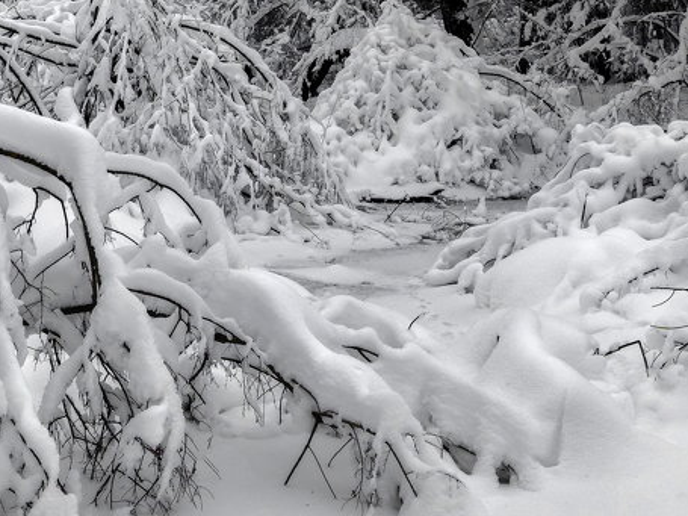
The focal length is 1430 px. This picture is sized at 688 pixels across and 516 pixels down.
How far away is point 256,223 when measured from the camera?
8.19 m

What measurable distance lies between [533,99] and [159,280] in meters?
8.93

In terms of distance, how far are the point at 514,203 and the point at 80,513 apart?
7288mm

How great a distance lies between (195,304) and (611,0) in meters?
9.86

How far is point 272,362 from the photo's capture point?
13.4 feet

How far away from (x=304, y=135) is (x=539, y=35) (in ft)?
21.1

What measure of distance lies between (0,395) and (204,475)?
82cm

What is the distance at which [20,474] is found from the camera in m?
3.58

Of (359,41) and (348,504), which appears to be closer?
(348,504)

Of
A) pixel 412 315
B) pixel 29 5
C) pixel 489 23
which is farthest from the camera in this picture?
pixel 489 23

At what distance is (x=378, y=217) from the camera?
10065 mm

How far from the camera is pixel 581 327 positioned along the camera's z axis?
5.77 m

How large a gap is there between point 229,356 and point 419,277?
3.78 m

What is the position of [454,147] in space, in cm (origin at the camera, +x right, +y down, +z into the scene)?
(89, -90, 1158)

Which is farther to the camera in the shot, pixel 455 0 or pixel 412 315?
pixel 455 0

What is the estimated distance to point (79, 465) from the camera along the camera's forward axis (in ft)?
13.2

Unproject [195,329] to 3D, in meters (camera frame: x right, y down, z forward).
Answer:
(-0.40, 0.20, 4.07)

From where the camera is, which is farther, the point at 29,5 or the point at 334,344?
the point at 29,5

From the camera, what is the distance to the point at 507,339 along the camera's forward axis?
15.1 ft

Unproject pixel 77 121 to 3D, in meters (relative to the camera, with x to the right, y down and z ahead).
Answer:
(-0.97, -0.50, 5.44)

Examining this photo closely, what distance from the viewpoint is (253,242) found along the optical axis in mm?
8376

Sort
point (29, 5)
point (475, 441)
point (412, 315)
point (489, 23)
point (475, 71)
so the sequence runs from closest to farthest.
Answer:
point (475, 441), point (412, 315), point (29, 5), point (475, 71), point (489, 23)

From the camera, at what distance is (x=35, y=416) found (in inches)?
139
